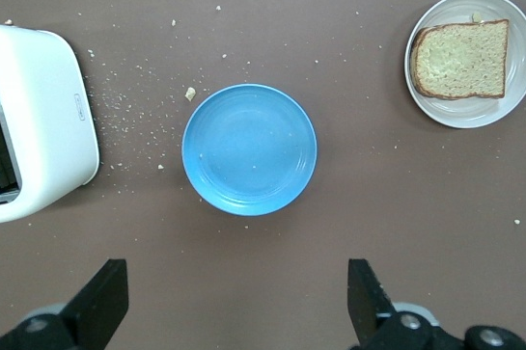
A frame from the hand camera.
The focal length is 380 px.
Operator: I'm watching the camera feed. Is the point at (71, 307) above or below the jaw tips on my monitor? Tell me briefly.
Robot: In the image, the point at (71, 307) is below the jaw tips.
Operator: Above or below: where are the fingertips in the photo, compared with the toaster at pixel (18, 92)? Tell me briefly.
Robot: In the photo, the fingertips are below the toaster at pixel (18, 92).
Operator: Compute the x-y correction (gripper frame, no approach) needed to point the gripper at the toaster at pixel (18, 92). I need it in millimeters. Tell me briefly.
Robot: Go 252mm to the left and 78mm up.
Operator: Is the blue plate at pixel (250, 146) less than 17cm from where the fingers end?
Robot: No
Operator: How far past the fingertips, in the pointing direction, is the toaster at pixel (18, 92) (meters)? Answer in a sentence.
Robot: The along-axis distance from the fingertips to the toaster at pixel (18, 92) works out to 0.241m.
